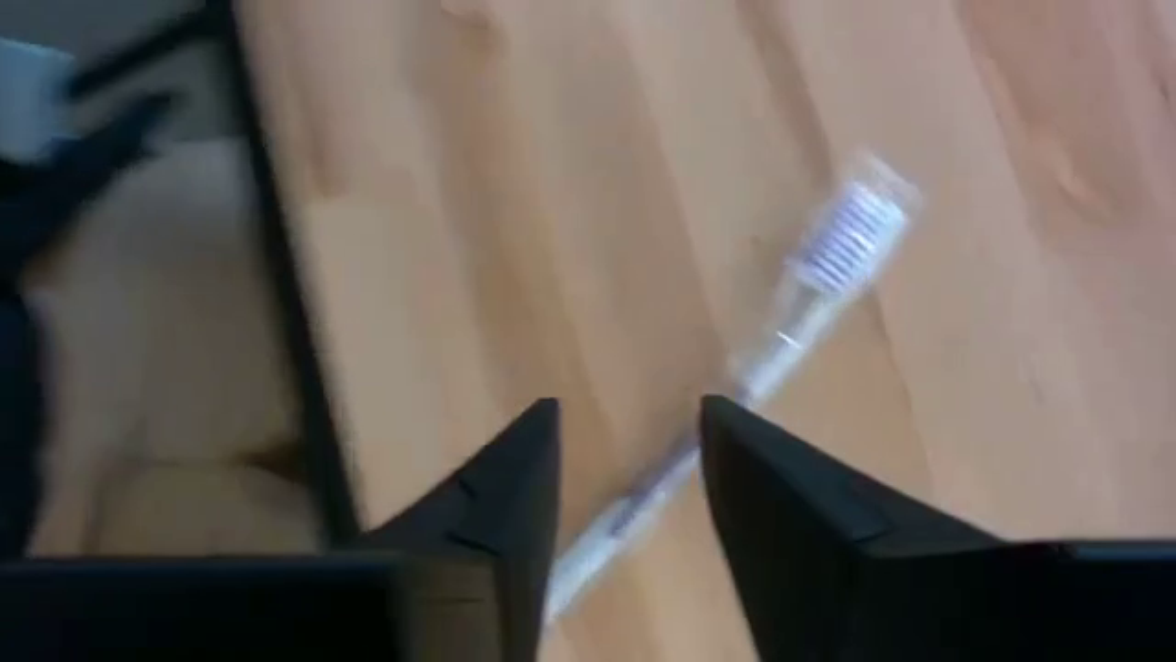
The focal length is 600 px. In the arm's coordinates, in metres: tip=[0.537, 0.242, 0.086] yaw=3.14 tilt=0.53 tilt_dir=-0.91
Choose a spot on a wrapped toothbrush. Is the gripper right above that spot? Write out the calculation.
Wrapped toothbrush: at (781, 350)
Going straight down, the gripper lands at: (708, 398)
Offset right in the image ~ 0.022 m
Offset up in the image ~ 0.015 m
Image right, in the arm's axes = (cos(yaw), sin(yaw)) = (cos(3.14), sin(3.14)) = (-1.000, 0.002)
Image up, in the arm's axes = (-sin(yaw), cos(yaw)) = (-0.002, -1.000)
Move = offset right * image right + offset up * image up = 0.022 * (-1.000, 0.002) + 0.015 * (-0.002, -1.000) = (-0.022, -0.015) m
Goal = tip + move = (0.537, 0.242) + (-0.022, -0.015) = (0.515, 0.227) m
Length of the move = sqrt((-0.022)**2 + (-0.015)**2) = 0.027 m
Lined up (within 0.02 m)? 0.027 >= 0.02, so no
